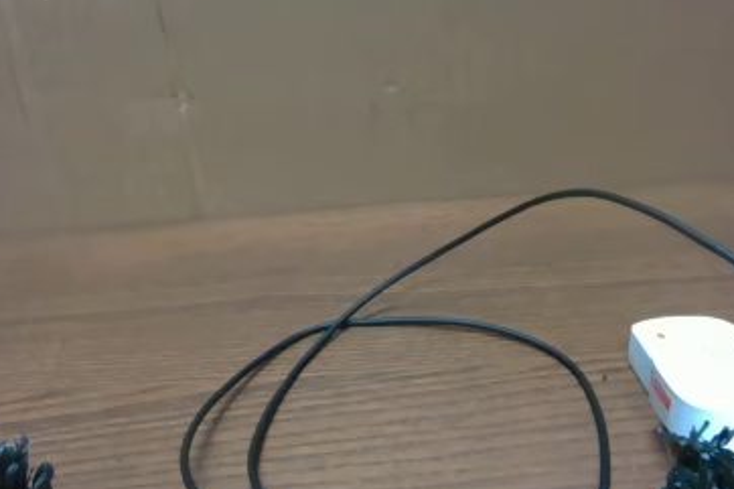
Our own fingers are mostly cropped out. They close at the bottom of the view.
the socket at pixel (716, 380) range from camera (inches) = 11.5
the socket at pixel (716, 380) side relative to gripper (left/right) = right
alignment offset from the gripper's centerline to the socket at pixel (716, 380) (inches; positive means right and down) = (6.4, 4.4)
